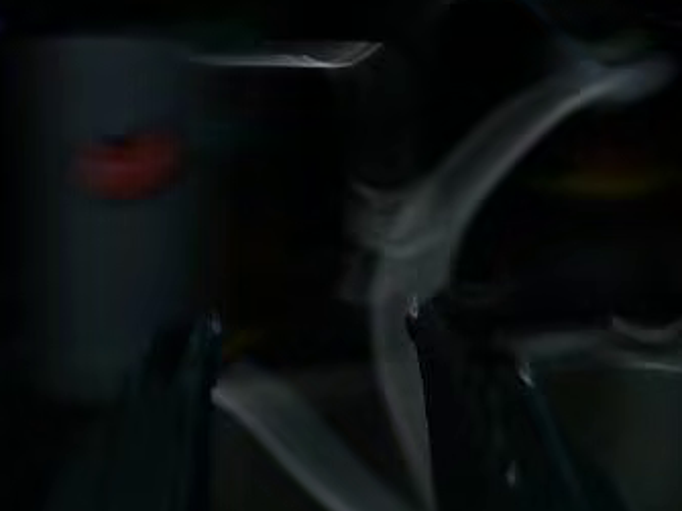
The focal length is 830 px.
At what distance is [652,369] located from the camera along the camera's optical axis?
78.3 cm

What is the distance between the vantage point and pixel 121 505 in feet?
0.24

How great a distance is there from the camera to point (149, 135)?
0.53m

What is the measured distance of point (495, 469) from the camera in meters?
0.08

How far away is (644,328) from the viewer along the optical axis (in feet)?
2.67

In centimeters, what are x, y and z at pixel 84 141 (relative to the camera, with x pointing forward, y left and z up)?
(53.2, 17.1, 7.6)

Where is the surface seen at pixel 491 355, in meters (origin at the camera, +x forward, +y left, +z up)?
(0.096, -0.017, -0.011)

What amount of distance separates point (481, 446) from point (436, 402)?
0.66 inches

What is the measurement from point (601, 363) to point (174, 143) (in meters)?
0.45

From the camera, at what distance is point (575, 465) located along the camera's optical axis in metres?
0.08

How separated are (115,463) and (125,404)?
0.84 inches

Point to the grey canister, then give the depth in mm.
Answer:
(104, 188), 540 mm

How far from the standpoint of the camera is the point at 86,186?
1.776ft

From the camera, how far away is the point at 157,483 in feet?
0.25

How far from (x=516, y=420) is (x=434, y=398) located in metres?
0.02

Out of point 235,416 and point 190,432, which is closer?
point 190,432
